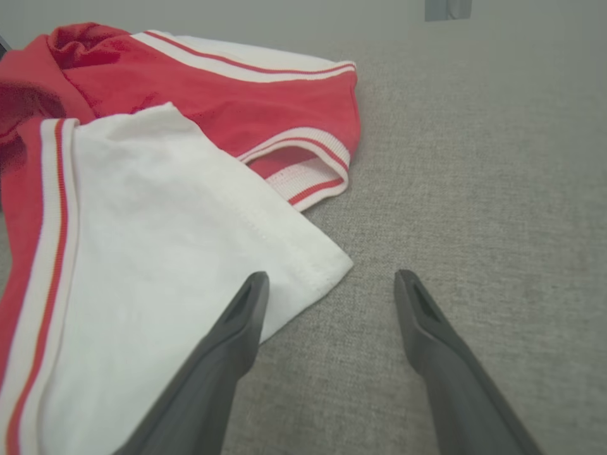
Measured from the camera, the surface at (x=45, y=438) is 9.1cm away.
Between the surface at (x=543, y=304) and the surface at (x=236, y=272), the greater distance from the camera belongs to the surface at (x=236, y=272).
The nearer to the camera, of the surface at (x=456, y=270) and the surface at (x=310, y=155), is the surface at (x=456, y=270).
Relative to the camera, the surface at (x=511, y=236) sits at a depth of 10.1cm.
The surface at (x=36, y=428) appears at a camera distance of 9.2cm.
